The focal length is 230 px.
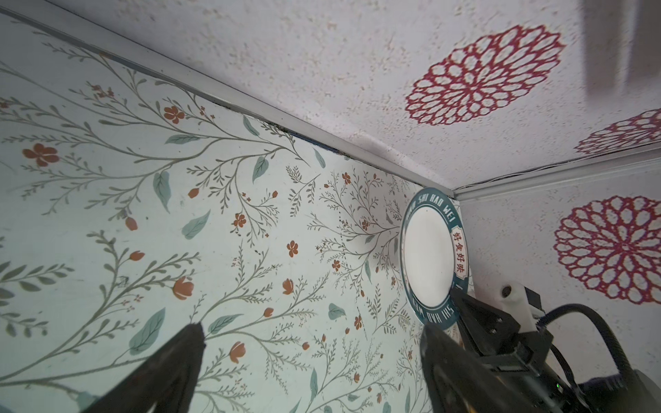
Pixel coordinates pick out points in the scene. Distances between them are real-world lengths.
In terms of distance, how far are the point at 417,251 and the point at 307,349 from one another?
19.1 centimetres

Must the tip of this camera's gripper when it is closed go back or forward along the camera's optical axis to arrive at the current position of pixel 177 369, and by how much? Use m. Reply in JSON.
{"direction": "back", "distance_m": 0.018}

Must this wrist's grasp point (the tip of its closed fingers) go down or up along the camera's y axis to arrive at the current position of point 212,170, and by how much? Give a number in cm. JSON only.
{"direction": "up", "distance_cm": 8.3}

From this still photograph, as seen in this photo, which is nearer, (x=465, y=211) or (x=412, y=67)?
(x=412, y=67)

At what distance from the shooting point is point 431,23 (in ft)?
0.744

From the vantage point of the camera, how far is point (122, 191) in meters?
0.180

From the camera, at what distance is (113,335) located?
16.1 centimetres

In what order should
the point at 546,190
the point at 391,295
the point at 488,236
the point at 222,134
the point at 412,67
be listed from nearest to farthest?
the point at 222,134 < the point at 412,67 < the point at 391,295 < the point at 546,190 < the point at 488,236

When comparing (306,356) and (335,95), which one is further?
(335,95)

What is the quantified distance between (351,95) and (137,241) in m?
0.290

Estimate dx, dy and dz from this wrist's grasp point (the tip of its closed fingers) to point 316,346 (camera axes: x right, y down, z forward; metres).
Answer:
(0.008, 0.103, 0.174)

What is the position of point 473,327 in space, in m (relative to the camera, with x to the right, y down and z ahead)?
(0.221, 0.156, 0.312)

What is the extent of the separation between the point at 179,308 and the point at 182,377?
5.12 inches

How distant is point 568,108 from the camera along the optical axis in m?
0.360

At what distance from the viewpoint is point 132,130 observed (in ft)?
0.629

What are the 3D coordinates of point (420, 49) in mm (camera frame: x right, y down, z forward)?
(122, -161, 255)

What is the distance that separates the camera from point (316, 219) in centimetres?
30.4

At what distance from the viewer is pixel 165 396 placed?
0.072 m

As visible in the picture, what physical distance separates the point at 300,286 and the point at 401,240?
0.134 metres

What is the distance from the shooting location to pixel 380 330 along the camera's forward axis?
344 mm

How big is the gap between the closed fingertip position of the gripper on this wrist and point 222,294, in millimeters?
146

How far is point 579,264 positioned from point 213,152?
80.6cm

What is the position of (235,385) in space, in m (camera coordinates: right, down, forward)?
(-0.067, 0.151, 0.205)

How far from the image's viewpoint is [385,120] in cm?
37.8

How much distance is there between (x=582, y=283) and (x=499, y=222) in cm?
19.5

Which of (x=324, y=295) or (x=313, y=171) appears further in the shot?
(x=313, y=171)

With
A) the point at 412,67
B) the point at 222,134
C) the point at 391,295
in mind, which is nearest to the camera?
the point at 222,134
